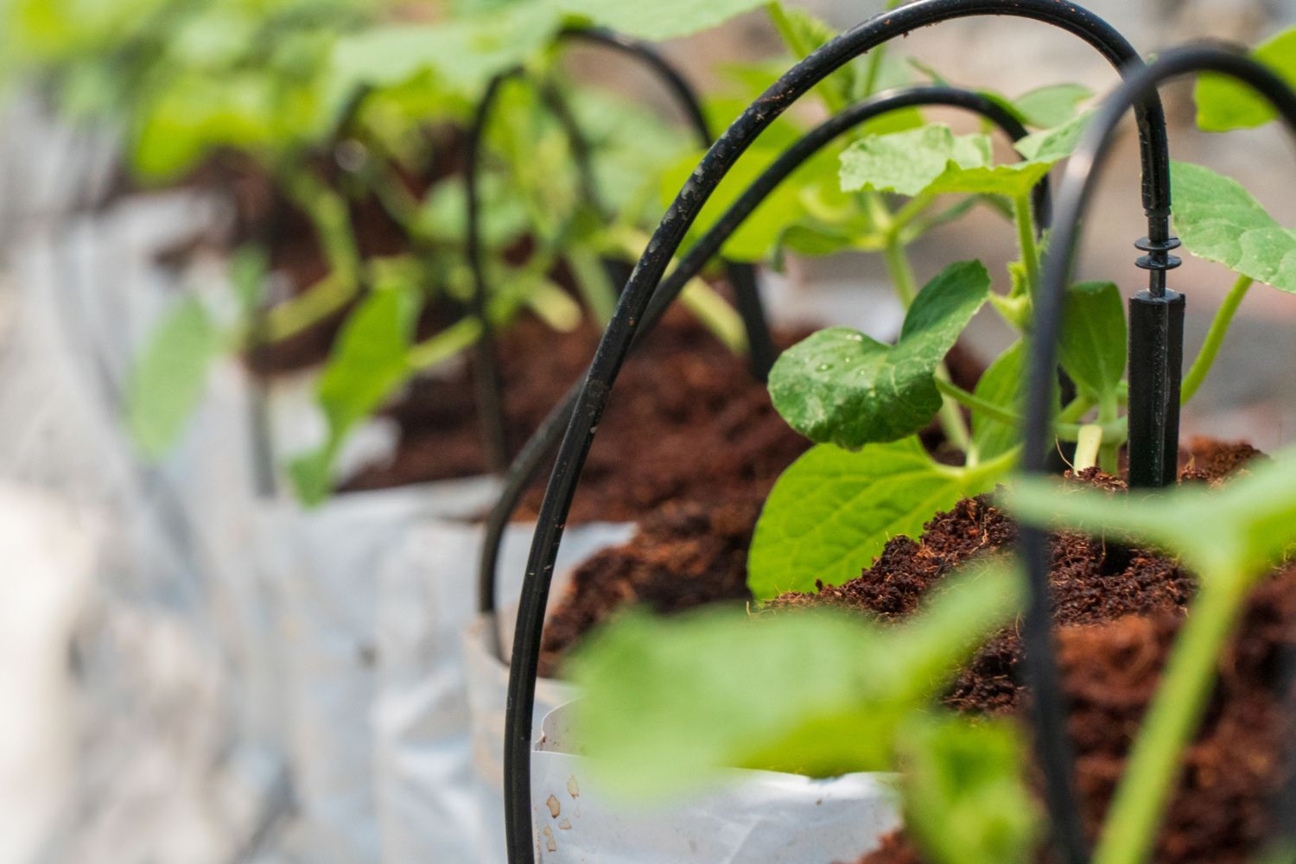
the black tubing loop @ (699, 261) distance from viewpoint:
36 centimeters
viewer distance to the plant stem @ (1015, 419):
35 centimeters
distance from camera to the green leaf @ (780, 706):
23 centimeters
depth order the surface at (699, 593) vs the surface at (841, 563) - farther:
the surface at (699, 593)
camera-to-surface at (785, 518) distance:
37 centimeters
